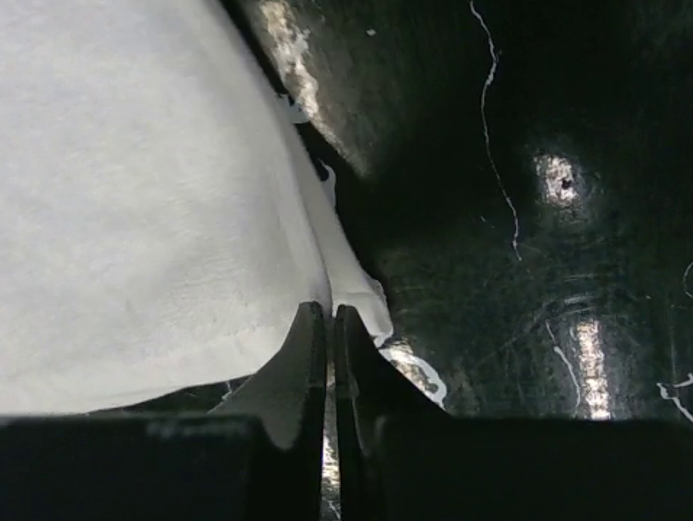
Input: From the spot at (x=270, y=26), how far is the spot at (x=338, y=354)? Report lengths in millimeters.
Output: ~79 millimeters
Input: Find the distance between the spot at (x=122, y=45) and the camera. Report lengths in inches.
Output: ~5.3 inches
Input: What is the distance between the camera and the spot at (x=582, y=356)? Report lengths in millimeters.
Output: ~169 millimeters
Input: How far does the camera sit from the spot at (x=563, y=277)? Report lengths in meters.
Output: ~0.155 meters
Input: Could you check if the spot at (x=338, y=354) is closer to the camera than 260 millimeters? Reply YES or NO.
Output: YES
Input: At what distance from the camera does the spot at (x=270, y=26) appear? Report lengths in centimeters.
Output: ~13.4 centimeters
